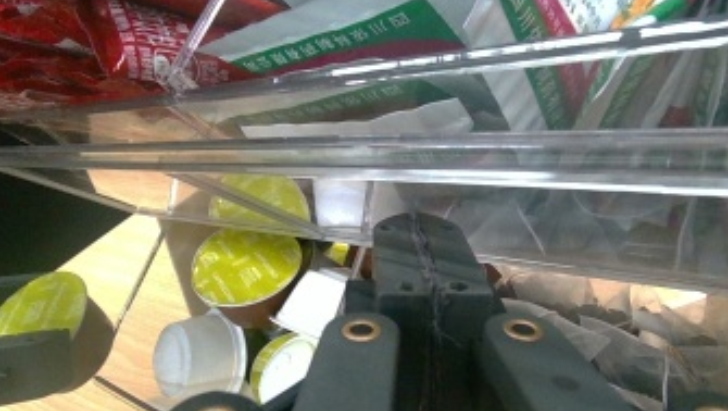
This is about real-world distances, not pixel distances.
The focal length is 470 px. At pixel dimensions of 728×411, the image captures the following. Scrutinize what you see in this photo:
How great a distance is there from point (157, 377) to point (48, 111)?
0.137 m

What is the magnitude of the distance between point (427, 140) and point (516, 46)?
0.73 inches

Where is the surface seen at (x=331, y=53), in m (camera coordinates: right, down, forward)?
(-0.008, -0.037, 0.116)

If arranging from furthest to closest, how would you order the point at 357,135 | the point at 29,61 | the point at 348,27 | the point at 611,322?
the point at 611,322, the point at 29,61, the point at 348,27, the point at 357,135

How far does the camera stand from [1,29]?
0.147m

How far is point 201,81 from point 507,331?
10.1 centimetres

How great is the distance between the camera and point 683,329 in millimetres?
170

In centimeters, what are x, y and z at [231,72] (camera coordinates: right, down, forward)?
(-3.6, -3.6, 13.1)

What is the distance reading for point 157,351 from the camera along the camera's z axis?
23.4 centimetres

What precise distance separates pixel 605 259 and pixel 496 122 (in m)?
0.041

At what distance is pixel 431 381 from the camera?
3.14 inches

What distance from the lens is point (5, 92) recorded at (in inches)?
5.82

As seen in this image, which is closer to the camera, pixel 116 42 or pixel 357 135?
pixel 357 135

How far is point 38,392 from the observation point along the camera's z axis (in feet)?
0.553

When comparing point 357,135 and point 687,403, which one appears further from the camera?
point 357,135

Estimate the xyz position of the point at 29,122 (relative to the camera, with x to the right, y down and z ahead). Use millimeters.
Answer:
(-122, -30, 175)

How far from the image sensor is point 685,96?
9.1 cm

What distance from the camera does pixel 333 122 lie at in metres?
0.088

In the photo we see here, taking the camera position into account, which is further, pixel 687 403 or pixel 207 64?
pixel 207 64

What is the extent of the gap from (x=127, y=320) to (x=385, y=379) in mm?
411

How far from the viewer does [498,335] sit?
0.226 ft

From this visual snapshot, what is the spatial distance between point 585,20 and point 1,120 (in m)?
0.203

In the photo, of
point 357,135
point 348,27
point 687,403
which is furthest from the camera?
point 348,27
